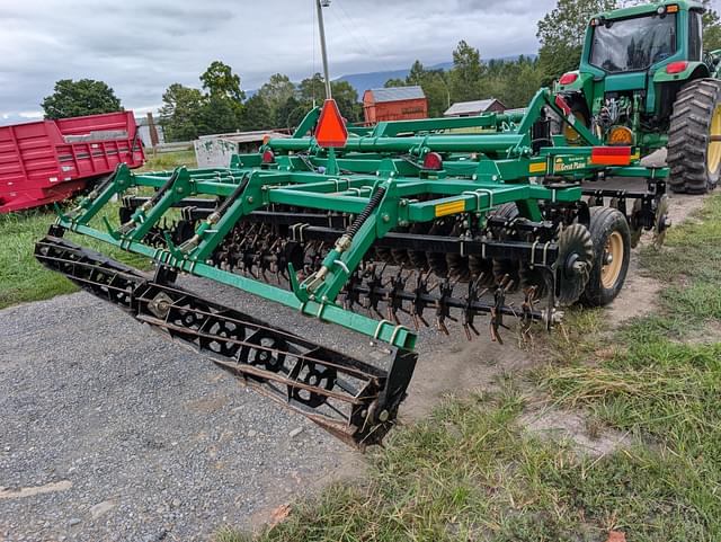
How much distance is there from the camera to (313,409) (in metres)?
2.16

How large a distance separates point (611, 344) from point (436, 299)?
1.14 metres

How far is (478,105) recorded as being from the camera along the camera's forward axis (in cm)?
3209

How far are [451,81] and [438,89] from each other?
432 centimetres

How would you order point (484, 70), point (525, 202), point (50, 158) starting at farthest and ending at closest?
point (484, 70)
point (50, 158)
point (525, 202)

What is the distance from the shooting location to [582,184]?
6.85 metres

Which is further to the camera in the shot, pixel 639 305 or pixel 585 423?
pixel 639 305

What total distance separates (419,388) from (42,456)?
6.19 feet

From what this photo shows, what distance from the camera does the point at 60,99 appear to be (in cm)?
4247

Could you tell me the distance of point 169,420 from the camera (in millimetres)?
2830

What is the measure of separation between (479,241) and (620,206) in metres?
2.06

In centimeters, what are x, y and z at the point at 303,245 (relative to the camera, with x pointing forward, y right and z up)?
(398, -41, 19)

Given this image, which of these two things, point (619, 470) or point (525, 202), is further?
point (525, 202)

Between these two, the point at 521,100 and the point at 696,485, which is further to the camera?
the point at 521,100

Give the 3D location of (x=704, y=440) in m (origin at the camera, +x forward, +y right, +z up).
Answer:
(2.30, 1.44, -0.71)

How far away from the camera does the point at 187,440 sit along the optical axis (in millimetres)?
2662

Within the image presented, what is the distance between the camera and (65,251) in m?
3.93

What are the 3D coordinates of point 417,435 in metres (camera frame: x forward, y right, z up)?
(2.50, 0.26, -0.74)

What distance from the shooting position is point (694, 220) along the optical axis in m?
5.95

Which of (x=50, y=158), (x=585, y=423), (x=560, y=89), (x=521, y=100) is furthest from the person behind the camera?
(x=521, y=100)

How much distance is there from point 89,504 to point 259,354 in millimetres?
910

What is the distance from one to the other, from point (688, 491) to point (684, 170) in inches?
229

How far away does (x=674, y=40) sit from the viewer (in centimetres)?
676
